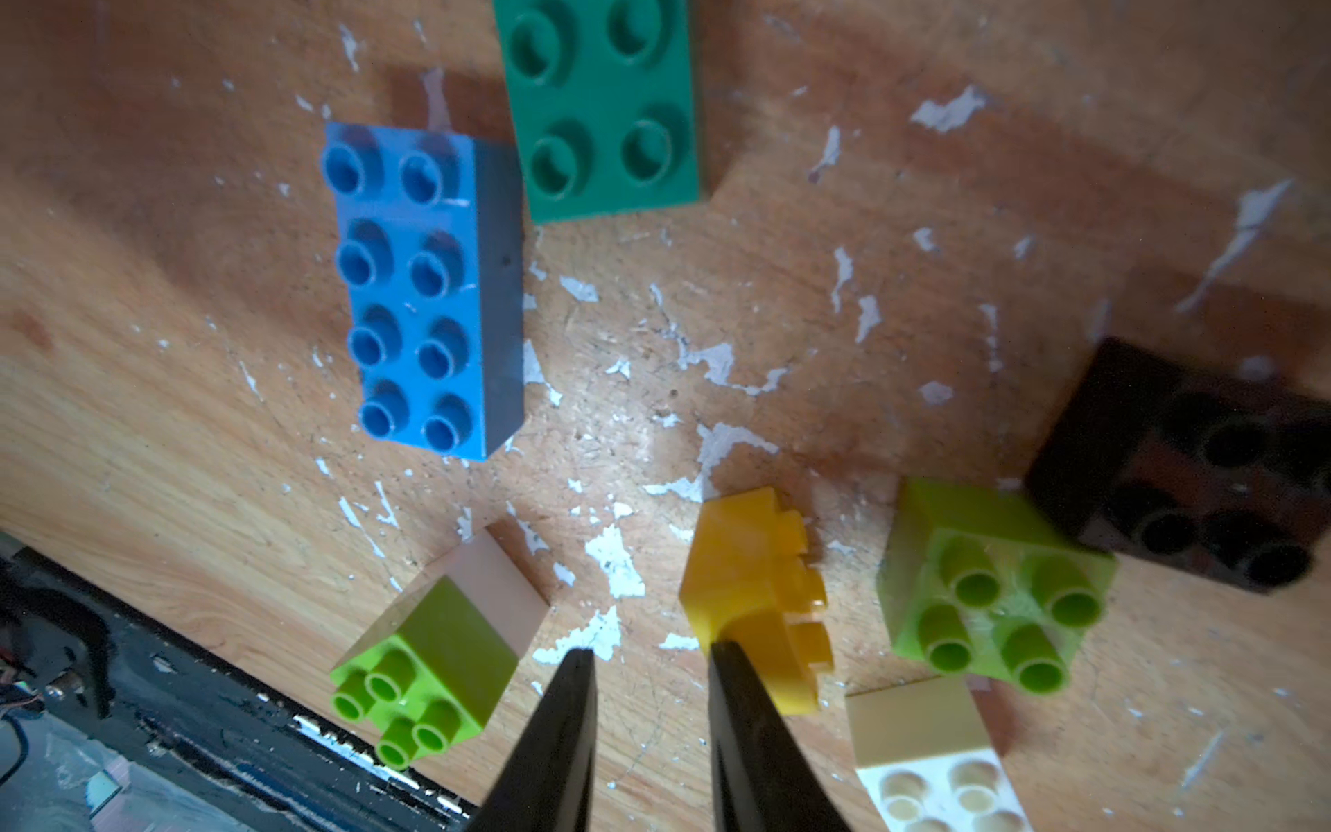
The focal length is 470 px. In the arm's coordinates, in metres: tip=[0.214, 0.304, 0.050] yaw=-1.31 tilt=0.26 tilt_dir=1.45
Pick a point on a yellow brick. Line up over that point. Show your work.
Yellow brick: at (757, 577)
Going straight down, the gripper lands at: (687, 552)
Gap right in the image ≈ 0.019 m
Gap up in the image ≈ 0.021 m, ignoring height (the point only appears below the landing spot because of the viewpoint)
Image right, in the arm's axes = (cos(yaw), sin(yaw)) = (cos(-1.31), sin(-1.31)) = (0.258, -0.966)
Image up, in the arm's axes = (-sin(yaw), cos(yaw)) = (0.966, 0.258)
Move = gap right * image right + gap up * image up = 0.019 * (0.258, -0.966) + 0.021 * (0.966, 0.258) = (0.025, -0.013) m
Target = tip + move = (0.214, 0.304) + (0.025, -0.013) = (0.239, 0.291) m
Distance to move = sqrt(0.025^2 + (-0.013)^2) = 0.028 m
Lined up before moving (within 0.02 m)? 0.028 >= 0.02, so no
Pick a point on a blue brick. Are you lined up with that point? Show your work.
Blue brick: at (424, 289)
Going straight down, the gripper lands at: (687, 552)
Gap right in the image ≈ -0.054 m
Gap up in the image ≈ 0.067 m
Image right, in the arm's axes = (cos(yaw), sin(yaw)) = (cos(-1.31), sin(-1.31)) = (0.258, -0.966)
Image up, in the arm's axes = (-sin(yaw), cos(yaw)) = (0.966, 0.258)
Move = gap right * image right + gap up * image up = -0.054 * (0.258, -0.966) + 0.067 * (0.966, 0.258) = (0.051, 0.069) m
Target = tip + move = (0.214, 0.304) + (0.051, 0.069) = (0.265, 0.373) m
Distance to move = sqrt(0.051^2 + 0.069^2) = 0.086 m
Lined up (within 0.02 m)? 0.086 >= 0.02, so no
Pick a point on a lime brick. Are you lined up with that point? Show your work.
Lime brick: at (994, 583)
Going straight down, the gripper lands at: (687, 552)
Gap right in the image ≈ 0.064 m
Gap up in the image ≈ 0.018 m, ignoring height (the point only appears below the landing spot because of the viewpoint)
Image right, in the arm's axes = (cos(yaw), sin(yaw)) = (cos(-1.31), sin(-1.31)) = (0.258, -0.966)
Image up, in the arm's axes = (-sin(yaw), cos(yaw)) = (0.966, 0.258)
Move = gap right * image right + gap up * image up = 0.064 * (0.258, -0.966) + 0.018 * (0.966, 0.258) = (0.034, -0.057) m
Target = tip + move = (0.214, 0.304) + (0.034, -0.057) = (0.248, 0.247) m
Distance to move = sqrt(0.034^2 + (-0.057)^2) = 0.066 m
Lined up (within 0.02 m)? 0.066 >= 0.02, so no
